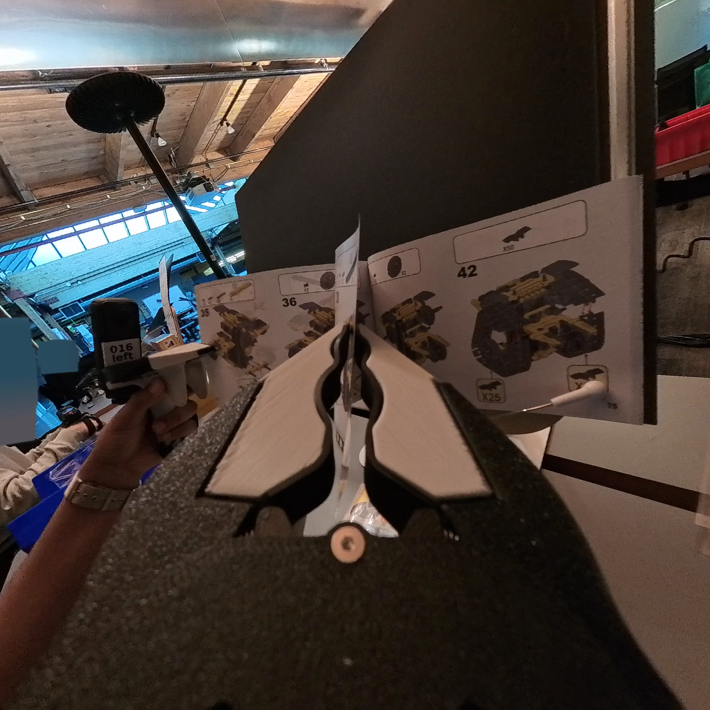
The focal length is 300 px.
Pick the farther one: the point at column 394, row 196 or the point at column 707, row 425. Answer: the point at column 707, row 425
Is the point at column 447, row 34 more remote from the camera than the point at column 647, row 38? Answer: yes
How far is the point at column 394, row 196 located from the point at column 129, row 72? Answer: 176.0 cm
